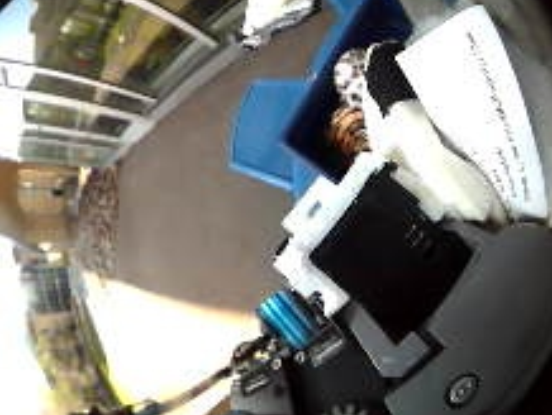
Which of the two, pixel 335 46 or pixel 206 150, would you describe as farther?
pixel 206 150

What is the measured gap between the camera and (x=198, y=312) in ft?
5.631

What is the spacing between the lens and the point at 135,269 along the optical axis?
2533mm

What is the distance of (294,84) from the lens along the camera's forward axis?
0.712m

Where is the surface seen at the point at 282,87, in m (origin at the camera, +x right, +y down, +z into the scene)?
(0.045, -0.517, 0.743)

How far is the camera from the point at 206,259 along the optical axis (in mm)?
1652

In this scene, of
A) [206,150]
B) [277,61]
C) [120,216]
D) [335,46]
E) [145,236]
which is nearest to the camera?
[335,46]

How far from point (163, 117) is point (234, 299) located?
2.286 m

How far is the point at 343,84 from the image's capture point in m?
0.275

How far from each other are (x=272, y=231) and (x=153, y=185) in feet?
5.938

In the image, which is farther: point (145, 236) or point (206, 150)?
point (145, 236)

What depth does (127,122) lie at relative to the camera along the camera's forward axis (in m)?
2.061

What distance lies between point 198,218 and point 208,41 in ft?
5.175

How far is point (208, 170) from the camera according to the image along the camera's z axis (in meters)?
1.613

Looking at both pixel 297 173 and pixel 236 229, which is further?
pixel 236 229

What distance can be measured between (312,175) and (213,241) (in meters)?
1.383

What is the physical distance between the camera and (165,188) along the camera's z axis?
6.501 feet

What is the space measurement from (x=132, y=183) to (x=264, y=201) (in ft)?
8.276

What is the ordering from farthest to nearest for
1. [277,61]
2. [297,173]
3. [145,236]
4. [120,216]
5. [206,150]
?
[120,216]
[145,236]
[206,150]
[277,61]
[297,173]

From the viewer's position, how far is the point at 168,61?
52.90 inches

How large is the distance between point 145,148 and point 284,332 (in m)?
2.893

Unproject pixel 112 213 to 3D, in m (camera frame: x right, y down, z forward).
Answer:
(-3.298, 0.234, 3.070)

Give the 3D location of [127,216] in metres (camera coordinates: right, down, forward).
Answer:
(-2.467, 0.222, 2.657)
